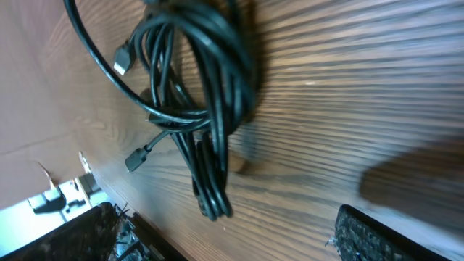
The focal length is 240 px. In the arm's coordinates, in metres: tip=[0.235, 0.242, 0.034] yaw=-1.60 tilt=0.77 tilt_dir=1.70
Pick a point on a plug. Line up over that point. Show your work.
Plug: pixel (125, 54)
Where the gripper would land: (292, 162)
Gap right in the picture ≈ -0.163 m
Gap up in the picture ≈ 0.030 m
Picture right, in the arm's axes = (cos(yaw), sin(yaw)) = (cos(-1.60), sin(-1.60)) = (-0.029, -1.000)
Picture up, in the arm's axes = (-sin(yaw), cos(yaw)) = (1.000, -0.029)
Move = gap right × picture right + gap up × picture up = -0.163 × (-0.029, -1.000) + 0.030 × (1.000, -0.029) = (0.035, 0.162) m
Target = tip + move = (0.235, 0.242) + (0.035, 0.162) = (0.270, 0.404) m
Distance to move = √(0.035² + 0.162²) = 0.166 m
Already lined up (within 0.02 m)? 0.166 ≥ 0.02, so no
